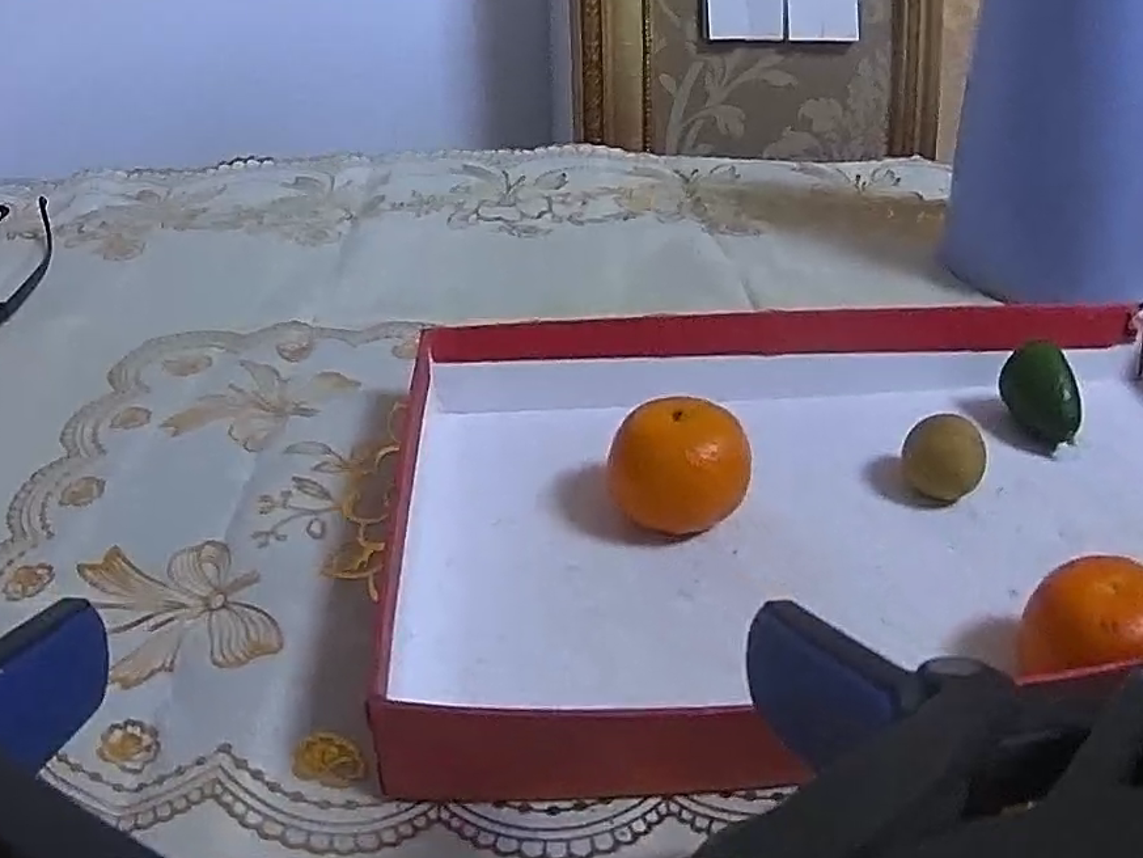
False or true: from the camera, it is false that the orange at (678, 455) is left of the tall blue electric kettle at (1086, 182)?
false
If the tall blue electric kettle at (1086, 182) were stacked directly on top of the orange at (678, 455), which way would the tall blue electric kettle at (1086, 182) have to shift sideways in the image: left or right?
left
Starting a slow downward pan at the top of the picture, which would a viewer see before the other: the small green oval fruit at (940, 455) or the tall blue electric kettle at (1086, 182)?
the tall blue electric kettle
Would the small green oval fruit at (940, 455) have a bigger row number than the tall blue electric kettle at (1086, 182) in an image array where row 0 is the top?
yes
